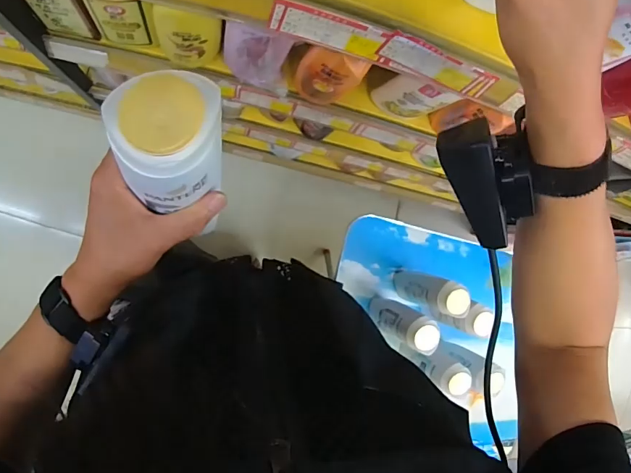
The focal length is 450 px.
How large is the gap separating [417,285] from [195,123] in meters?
0.634

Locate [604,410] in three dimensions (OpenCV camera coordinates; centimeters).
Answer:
(18.8, 12.2, 23.4)

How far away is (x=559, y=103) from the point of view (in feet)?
0.568

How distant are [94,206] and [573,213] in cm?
29.8

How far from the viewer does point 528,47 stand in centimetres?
16.0

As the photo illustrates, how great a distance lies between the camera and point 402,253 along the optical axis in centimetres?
88.8

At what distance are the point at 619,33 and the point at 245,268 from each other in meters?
0.337

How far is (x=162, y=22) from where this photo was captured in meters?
0.401

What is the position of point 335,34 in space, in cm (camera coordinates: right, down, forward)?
(1.5, -15.8, 32.4)

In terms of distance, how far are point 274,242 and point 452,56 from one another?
101.4 centimetres

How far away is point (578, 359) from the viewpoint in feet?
0.840

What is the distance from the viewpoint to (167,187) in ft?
0.778

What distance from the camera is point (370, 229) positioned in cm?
86.6

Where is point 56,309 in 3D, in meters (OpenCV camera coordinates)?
(-0.185, 0.056, 0.277)

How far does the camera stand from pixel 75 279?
28.5 cm

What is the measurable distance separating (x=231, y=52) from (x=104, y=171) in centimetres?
25.7

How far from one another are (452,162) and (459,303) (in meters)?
0.519

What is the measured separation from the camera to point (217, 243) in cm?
131.8
